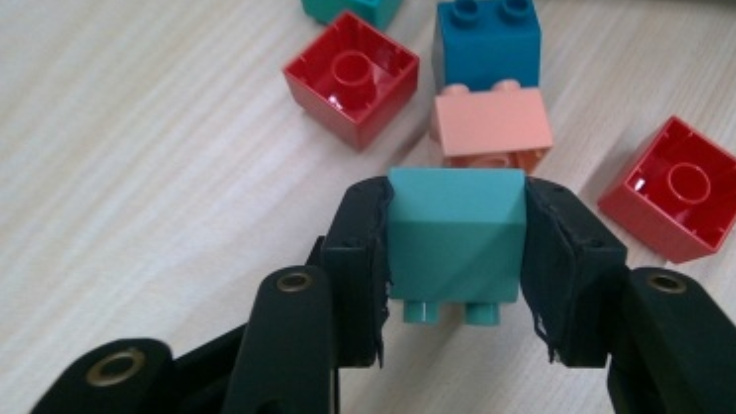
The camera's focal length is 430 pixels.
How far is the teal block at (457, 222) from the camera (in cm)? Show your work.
Real size ≈ 2.9 cm
Endpoints: (457, 169), (457, 302)
Size in the image = 302 − 169 = 133 px
Distance from the camera = focal length × real size ÷ size in the image = 430 × 2.9 ÷ 133 = 9.4 cm
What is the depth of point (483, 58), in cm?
13.8
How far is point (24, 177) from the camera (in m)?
0.15
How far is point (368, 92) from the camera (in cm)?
14.1
